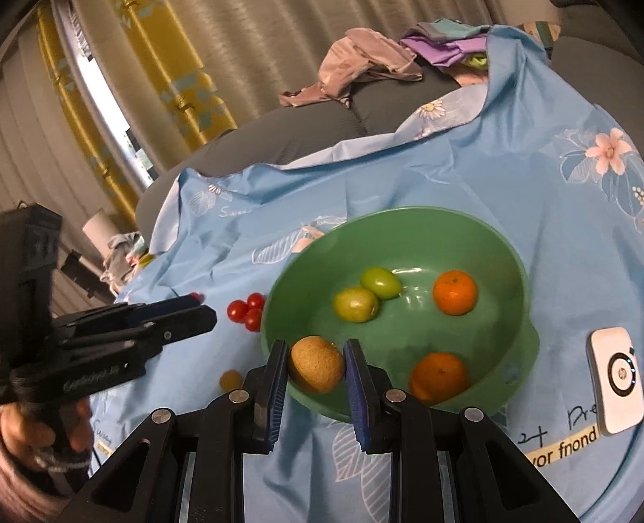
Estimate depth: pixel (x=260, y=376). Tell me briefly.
Looks like 3.5 inches.
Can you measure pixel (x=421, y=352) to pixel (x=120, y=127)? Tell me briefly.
56.8 inches or so.
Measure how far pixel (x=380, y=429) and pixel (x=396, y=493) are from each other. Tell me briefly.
Approximately 0.9 inches.
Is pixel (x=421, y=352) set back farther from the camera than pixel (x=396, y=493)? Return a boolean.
True
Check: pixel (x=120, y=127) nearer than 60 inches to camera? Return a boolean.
True
